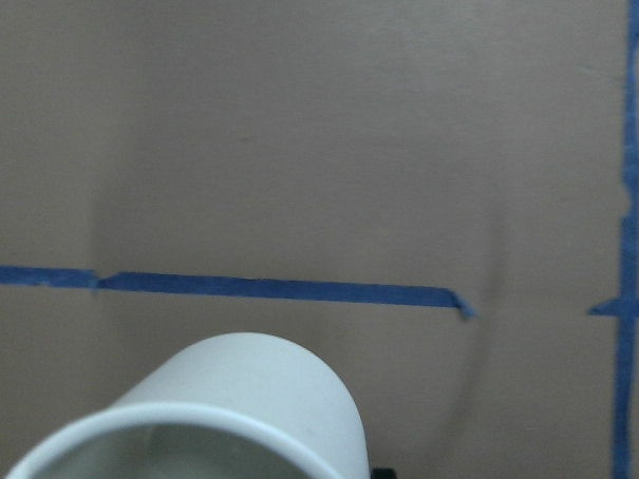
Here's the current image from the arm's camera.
How far away does the cup at [238, 416] sit from the point where this was shot?
10.8 centimetres.
Which object lies further away from the lens, point [303, 387] or point [428, 444]?
Point [428, 444].
distance from camera to point [57, 173]?
24.9 centimetres.
Any idea how far the cup at [238, 416] is from point [410, 341]?
15.1 centimetres.
What's the camera depth reading for point [203, 267]?
24.8 centimetres.
